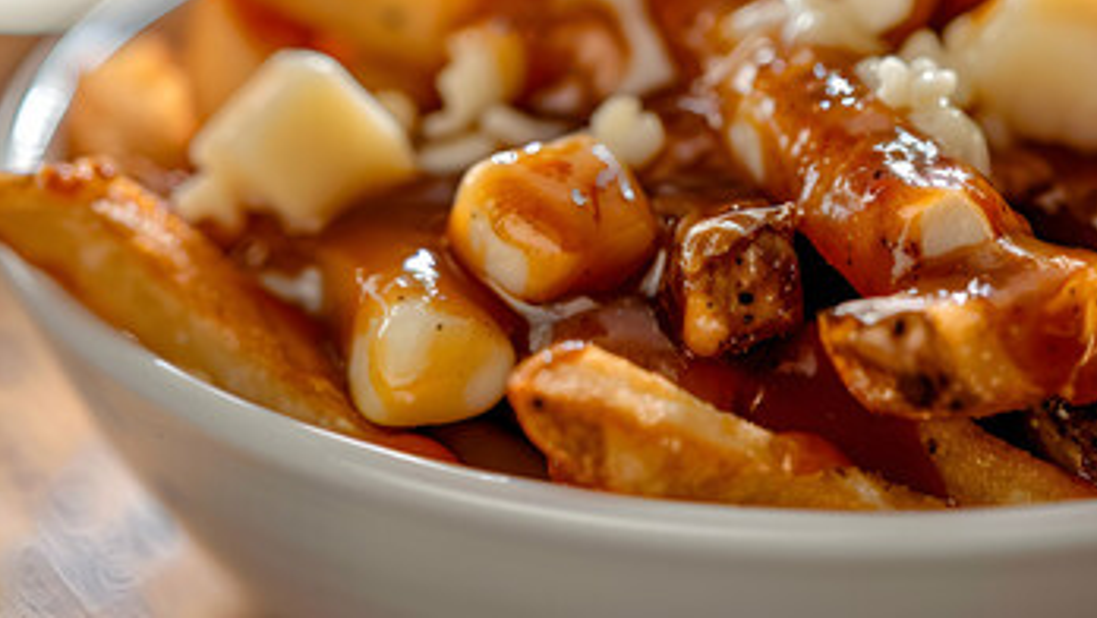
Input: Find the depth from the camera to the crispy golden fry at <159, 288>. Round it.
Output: It's 0.27 metres away.
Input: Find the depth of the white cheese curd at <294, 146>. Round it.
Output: It's 0.29 metres away.
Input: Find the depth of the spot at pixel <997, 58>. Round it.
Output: It's 0.28 metres away.
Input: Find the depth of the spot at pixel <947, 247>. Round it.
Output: It's 0.25 metres away.
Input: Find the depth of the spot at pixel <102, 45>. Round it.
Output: It's 0.34 metres away.
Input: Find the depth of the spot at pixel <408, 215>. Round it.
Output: It's 0.29 metres away.
